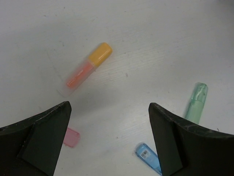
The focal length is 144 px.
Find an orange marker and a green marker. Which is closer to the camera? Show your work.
Orange marker: pixel (88, 69), depth ≈ 24.9 cm
Green marker: pixel (197, 103), depth ≈ 27.5 cm
Compare the depths: 24.9 < 27.5
Answer: orange marker
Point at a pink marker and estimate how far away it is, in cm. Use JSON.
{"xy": [72, 137], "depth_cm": 25.1}
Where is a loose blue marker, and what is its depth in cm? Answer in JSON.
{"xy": [148, 157], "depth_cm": 26.3}
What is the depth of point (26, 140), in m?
0.08
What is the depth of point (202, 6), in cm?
28.7
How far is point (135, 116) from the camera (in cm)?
27.4
